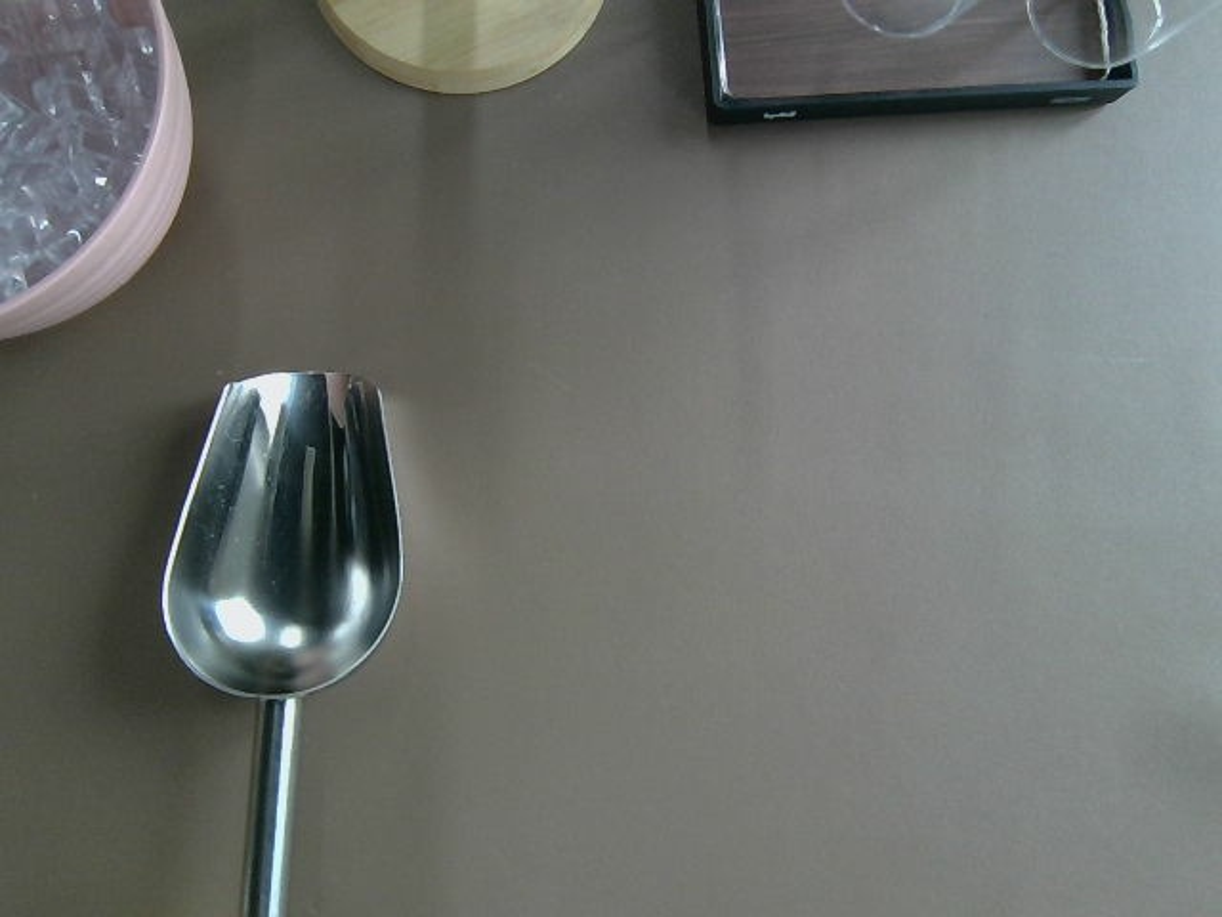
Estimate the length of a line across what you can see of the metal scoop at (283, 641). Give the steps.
True span ≈ 8.3 cm
Opposite edges: (163, 607), (357, 662)
Span in pixels = √((357 − 163)² + (662 − 607)²) = 202 px
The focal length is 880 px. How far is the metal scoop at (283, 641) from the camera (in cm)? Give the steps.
Depth = focal length × true span ÷ span in pixels = 880 × 8.3 ÷ 202 = 36.2 cm
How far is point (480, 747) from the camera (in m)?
0.402
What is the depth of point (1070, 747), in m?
0.414
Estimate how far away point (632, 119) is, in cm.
43.9
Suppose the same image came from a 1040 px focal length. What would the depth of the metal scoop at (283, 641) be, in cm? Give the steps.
Depth = focal length × true span ÷ span in pixels = 1040 × 8.3 ÷ 202 = 42.7 cm
